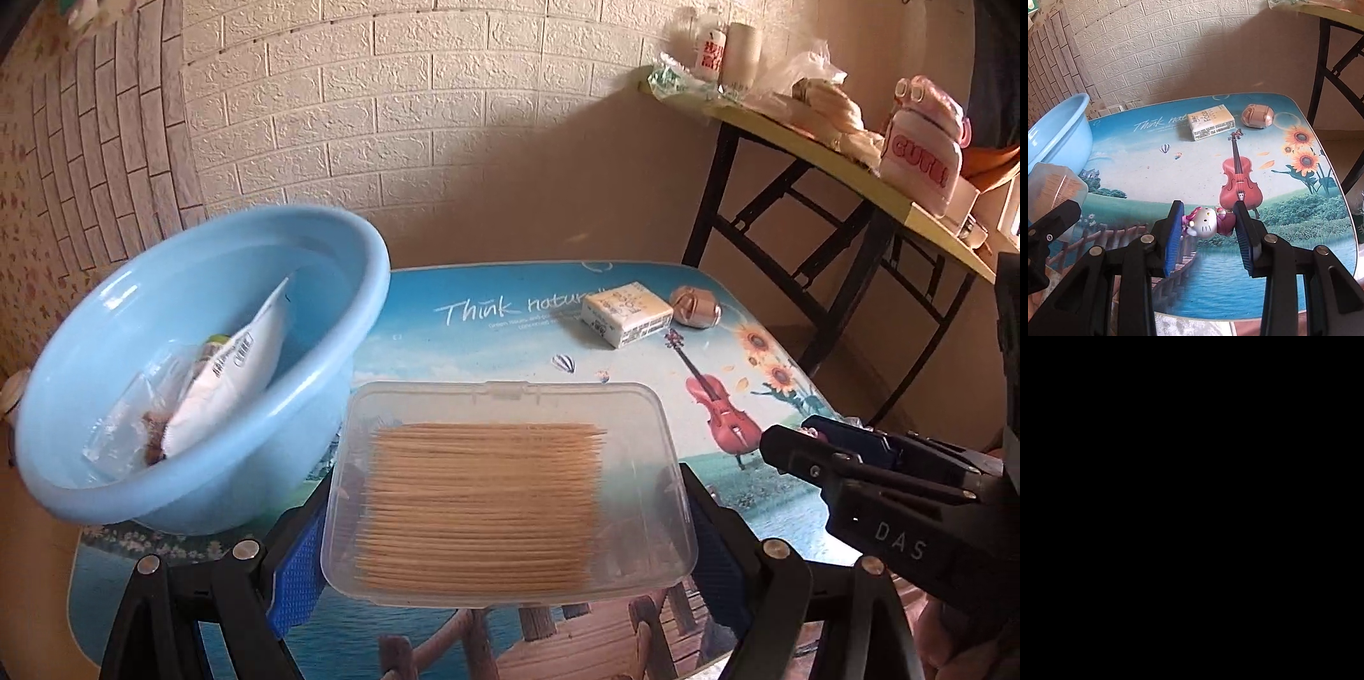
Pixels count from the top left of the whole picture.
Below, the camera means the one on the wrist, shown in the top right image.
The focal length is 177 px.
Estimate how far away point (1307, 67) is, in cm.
61.3
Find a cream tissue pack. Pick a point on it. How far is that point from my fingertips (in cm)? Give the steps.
Where the fingertips would meet: at (1209, 207), depth ≈ 12.9 cm
Cream tissue pack: at (1211, 125), depth ≈ 24.5 cm
Ahead = object depth − fingertip depth = 24.5 − 12.9 = 11.6 cm
Right of the fingertips ≈ 0.3 cm
Down from the fingertips ≈ -8.3 cm
Distance = √(ahead² + right² + down²) = √(11.6² + 0.3² + (-8.3)²) = 14.3 cm
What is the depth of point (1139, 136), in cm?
28.9
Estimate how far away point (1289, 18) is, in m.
0.467
